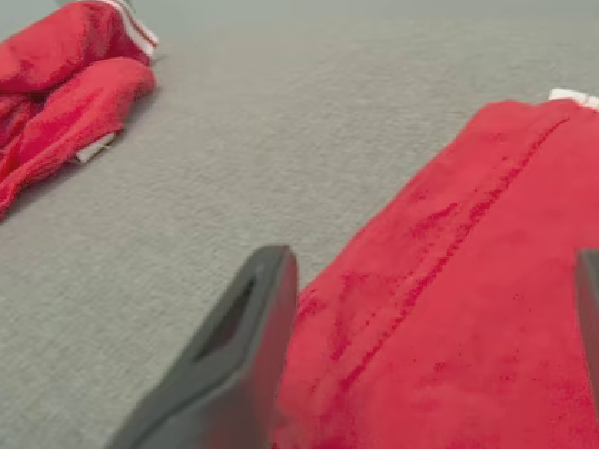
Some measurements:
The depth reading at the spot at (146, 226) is 14 inches.
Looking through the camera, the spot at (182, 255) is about 12 inches away.
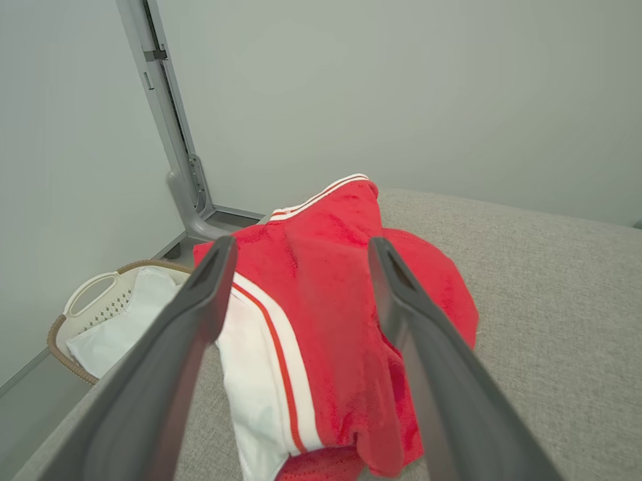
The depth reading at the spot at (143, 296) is 26 inches.
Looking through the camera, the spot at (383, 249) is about 4 inches away.
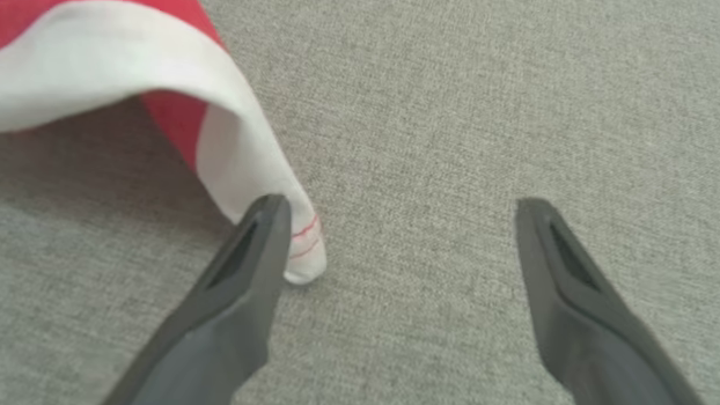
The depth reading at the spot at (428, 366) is 5 inches.
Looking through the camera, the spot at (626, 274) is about 6 inches away.
